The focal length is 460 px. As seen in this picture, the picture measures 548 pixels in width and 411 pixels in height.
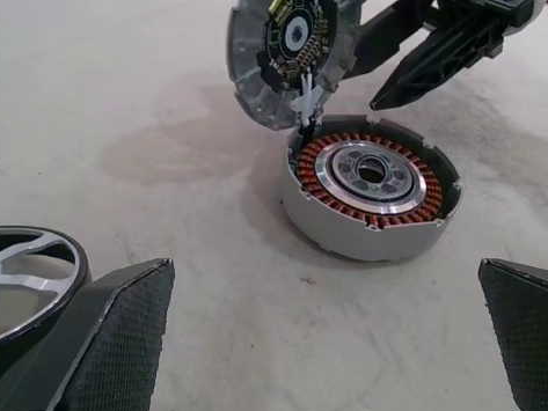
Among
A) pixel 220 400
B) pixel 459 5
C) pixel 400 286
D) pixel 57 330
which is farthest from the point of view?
pixel 459 5

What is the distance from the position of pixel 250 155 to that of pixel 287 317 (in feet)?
0.34

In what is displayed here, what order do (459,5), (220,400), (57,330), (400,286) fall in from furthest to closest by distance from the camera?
(459,5) > (400,286) > (220,400) > (57,330)

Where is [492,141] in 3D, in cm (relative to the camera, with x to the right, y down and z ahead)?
(14.2, -4.1, 29.3)

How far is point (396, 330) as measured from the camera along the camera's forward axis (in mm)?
174

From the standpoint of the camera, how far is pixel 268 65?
19.7 centimetres

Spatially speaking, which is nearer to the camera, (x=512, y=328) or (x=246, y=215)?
(x=512, y=328)

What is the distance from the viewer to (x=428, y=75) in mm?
254

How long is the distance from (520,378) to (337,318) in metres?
0.10

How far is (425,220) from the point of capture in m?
0.20

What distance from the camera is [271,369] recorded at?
0.510 ft

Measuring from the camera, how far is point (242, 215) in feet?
0.69

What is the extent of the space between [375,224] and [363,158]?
44 mm

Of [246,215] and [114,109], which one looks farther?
[114,109]

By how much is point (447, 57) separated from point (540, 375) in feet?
0.70

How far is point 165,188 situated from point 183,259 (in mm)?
46

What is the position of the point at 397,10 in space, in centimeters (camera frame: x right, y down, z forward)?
(7.2, -11.4, 26.9)

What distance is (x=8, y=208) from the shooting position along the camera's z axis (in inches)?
7.70

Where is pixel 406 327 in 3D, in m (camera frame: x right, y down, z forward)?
(0.052, 0.048, 0.175)

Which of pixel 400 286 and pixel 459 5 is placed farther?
pixel 459 5

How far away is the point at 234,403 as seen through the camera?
145 millimetres

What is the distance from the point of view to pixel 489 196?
0.25 m

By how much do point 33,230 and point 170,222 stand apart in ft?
0.18
